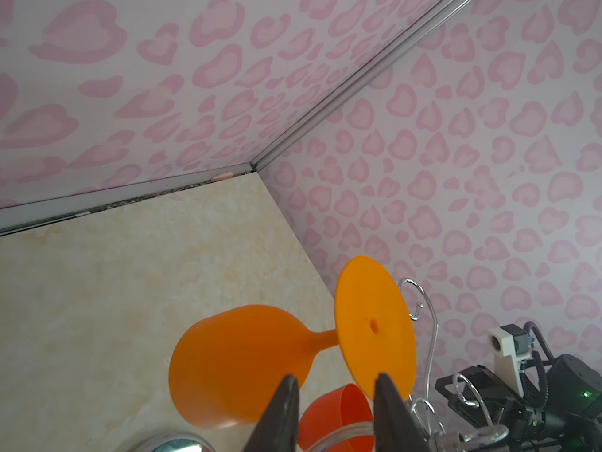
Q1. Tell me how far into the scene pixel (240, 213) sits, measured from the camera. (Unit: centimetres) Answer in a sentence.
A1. From the viewpoint of this photo, pixel (240, 213) is 68 centimetres away.

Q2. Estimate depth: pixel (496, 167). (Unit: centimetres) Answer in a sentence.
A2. From where the picture was taken, pixel (496, 167) is about 66 centimetres away.

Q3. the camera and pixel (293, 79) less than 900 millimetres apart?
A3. Yep

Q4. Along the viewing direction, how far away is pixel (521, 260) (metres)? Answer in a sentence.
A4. From the lens, pixel (521, 260) is about 0.69 metres away.

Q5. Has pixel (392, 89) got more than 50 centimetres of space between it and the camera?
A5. Yep

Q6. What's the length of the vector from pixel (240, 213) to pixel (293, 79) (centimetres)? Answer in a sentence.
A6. The distance from pixel (240, 213) to pixel (293, 79) is 29 centimetres.

